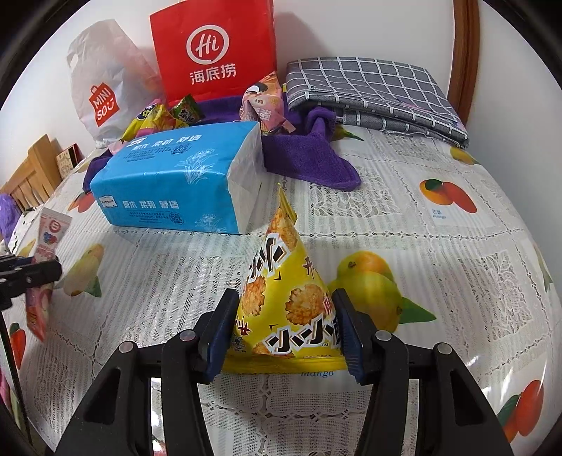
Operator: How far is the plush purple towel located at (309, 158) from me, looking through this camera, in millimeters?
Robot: 189 millimeters.
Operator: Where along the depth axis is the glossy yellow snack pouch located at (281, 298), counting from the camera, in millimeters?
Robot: 80 millimeters.
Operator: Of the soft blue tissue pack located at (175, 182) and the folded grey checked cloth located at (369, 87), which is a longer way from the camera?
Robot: The folded grey checked cloth.
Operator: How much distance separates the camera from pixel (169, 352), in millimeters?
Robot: 62 millimeters.
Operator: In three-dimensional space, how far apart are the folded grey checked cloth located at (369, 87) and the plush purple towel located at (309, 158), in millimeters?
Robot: 261 millimeters.
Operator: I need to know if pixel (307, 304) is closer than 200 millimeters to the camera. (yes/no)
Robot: Yes.
